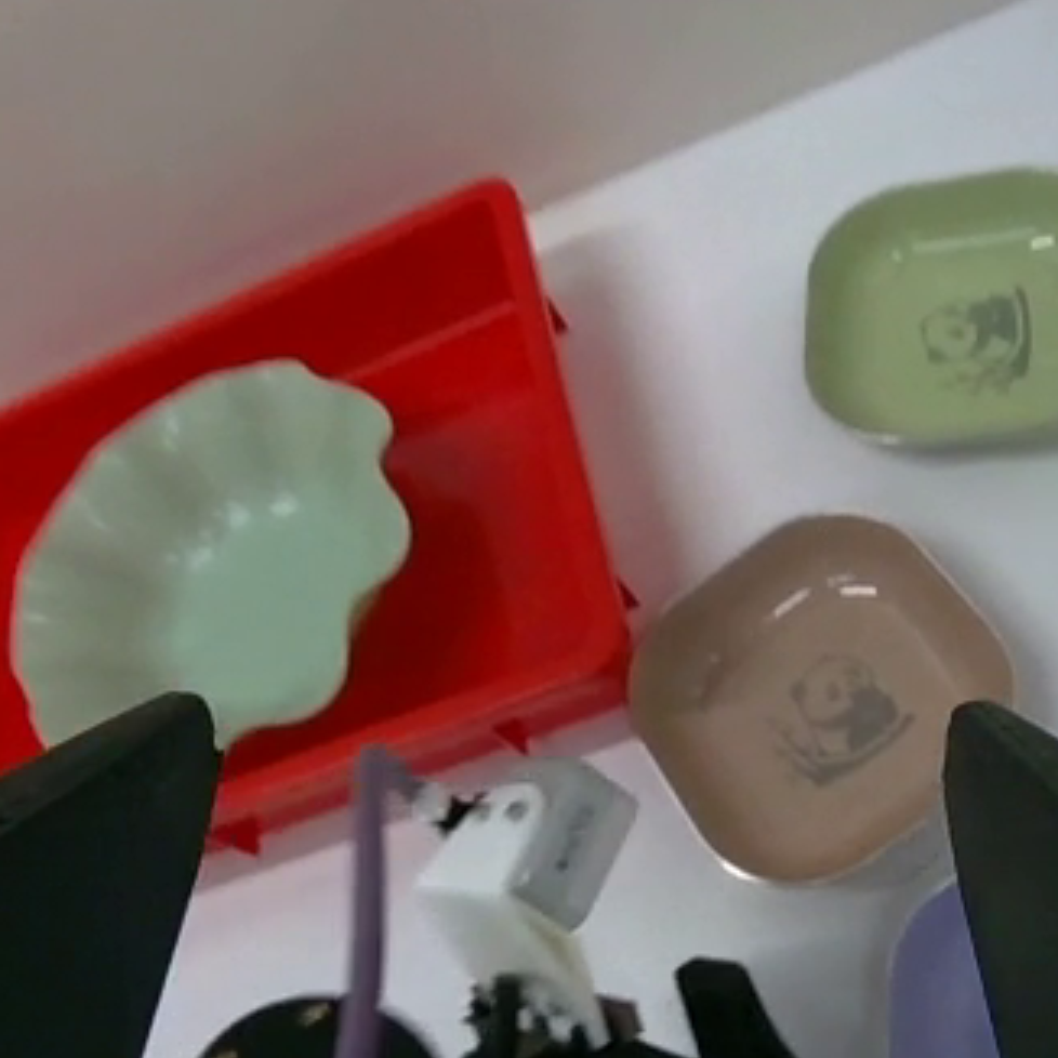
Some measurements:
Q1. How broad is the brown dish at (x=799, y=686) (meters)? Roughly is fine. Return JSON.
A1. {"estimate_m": 0.15}

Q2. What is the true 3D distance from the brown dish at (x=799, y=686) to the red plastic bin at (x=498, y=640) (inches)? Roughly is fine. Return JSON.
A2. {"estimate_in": 6}

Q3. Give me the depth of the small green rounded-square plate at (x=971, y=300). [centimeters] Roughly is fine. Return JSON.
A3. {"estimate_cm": 61}

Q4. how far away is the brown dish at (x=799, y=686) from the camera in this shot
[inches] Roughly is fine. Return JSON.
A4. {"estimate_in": 22}

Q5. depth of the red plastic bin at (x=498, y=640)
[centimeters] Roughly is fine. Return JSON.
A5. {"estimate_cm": 62}

